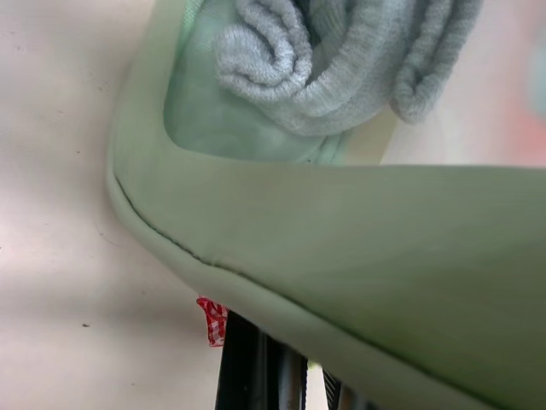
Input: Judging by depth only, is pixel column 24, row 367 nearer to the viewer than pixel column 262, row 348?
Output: nope
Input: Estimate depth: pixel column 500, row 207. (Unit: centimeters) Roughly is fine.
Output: Maybe 6 centimetres.
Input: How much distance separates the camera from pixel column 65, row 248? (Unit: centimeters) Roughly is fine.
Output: The depth is 12 centimetres.
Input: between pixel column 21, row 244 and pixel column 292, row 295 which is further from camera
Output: Pixel column 21, row 244 is the more distant one.
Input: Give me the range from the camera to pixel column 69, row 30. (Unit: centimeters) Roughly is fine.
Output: Depth: 11 centimetres.
